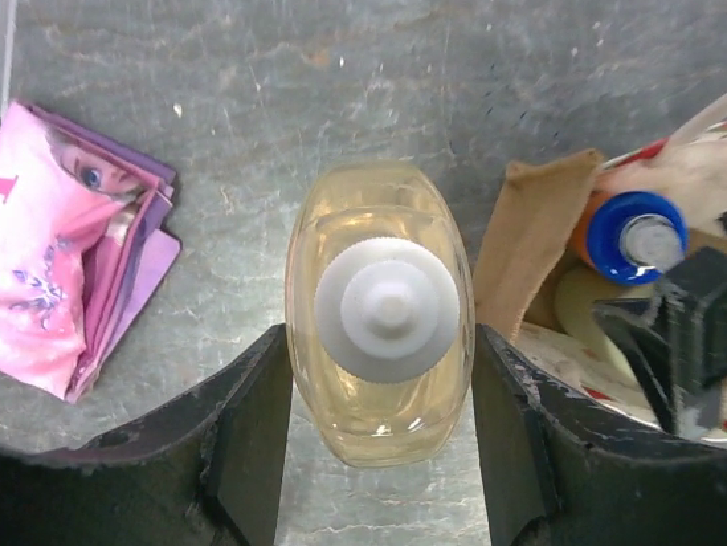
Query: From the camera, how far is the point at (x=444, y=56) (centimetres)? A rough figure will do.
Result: 42 centimetres.
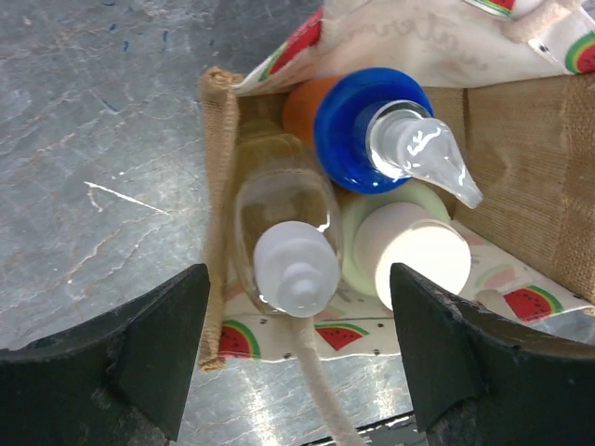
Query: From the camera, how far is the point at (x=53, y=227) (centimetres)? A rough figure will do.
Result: 28 centimetres.
